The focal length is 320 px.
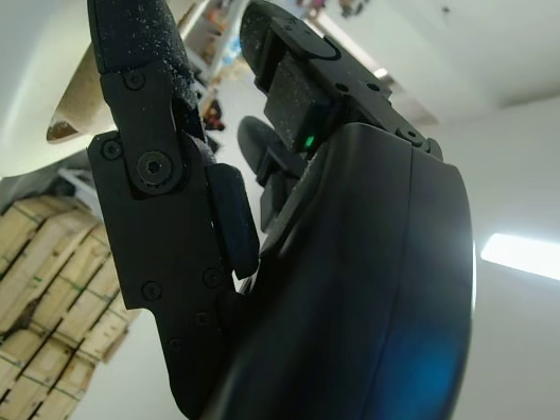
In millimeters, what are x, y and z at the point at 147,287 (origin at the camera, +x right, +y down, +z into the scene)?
(-30, 18, 72)

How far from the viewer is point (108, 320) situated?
2.72 metres

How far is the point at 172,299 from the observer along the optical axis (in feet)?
0.24

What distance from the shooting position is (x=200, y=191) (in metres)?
0.07

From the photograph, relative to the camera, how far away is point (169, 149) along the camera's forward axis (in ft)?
0.24

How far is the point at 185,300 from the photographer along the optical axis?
7.2 centimetres

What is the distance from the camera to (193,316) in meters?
0.07

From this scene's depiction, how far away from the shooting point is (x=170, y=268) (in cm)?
7.2

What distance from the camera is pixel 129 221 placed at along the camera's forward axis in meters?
0.07

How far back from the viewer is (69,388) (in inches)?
99.64
